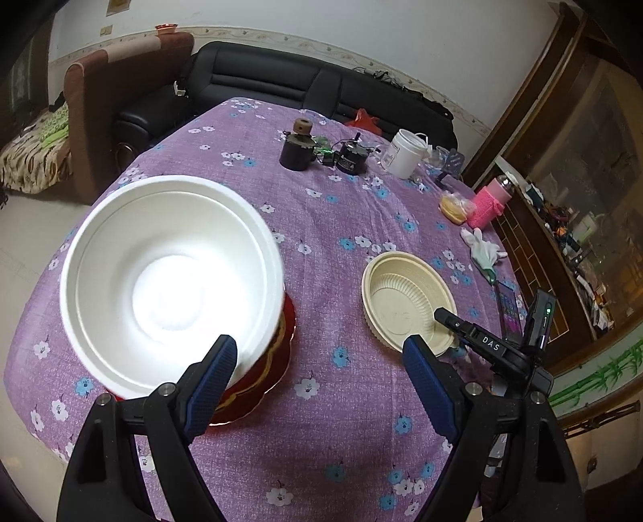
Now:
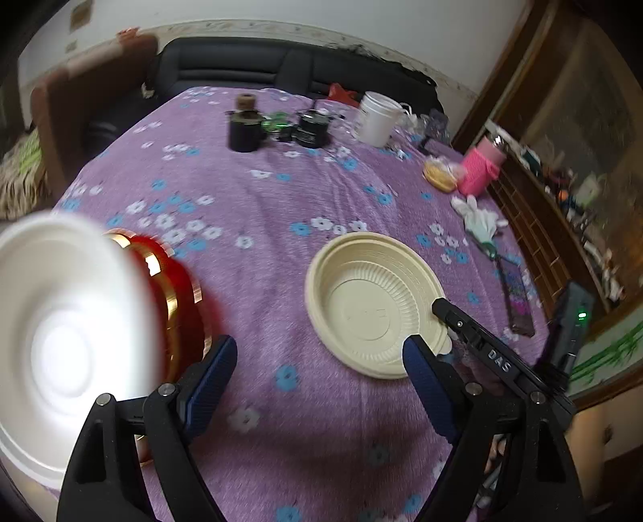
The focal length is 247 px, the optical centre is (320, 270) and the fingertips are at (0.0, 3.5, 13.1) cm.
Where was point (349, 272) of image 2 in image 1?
[384, 281]
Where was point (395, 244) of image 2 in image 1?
[422, 264]
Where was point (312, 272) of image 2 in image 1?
[366, 277]
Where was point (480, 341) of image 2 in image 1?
[475, 332]
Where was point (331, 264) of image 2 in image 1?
[375, 273]
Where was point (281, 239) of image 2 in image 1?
[332, 250]
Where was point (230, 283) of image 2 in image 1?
[296, 280]
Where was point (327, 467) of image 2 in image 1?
[367, 431]
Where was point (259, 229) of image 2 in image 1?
[315, 240]
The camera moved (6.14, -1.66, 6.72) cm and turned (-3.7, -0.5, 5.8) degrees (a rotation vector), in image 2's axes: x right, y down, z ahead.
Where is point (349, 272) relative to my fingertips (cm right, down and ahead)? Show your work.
Same point in image 1: (384, 281)
Lens distortion: too large to triangulate
Estimated depth ~ 26.1 cm
Right of the camera = (x - centre x) * depth / focal length = (349 - 320) * 26.1 / 247 = 3.1 cm
Down from the camera = (y - centre y) * depth / focal length = (272 - 270) * 26.1 / 247 = 0.2 cm
Offset = (right, down, depth) - fingertips = (3.1, 0.2, 26.1) - (0.0, 3.5, 13.1) = (3.1, -3.3, 13.0) cm
Between the fingers? no
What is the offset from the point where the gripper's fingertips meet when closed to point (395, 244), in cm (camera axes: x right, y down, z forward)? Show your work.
Same point in image 1: (422, 264)
Lens distortion: too large to triangulate
Estimated depth ~ 25.5 cm
Right of the camera ~ 8.0 cm
Down from the camera ~ -2.7 cm
Offset = (right, down, depth) - fingertips = (8.0, -2.7, 25.5) - (0.0, 3.5, 13.1) = (8.0, -6.2, 12.4) cm
Between the fingers? no
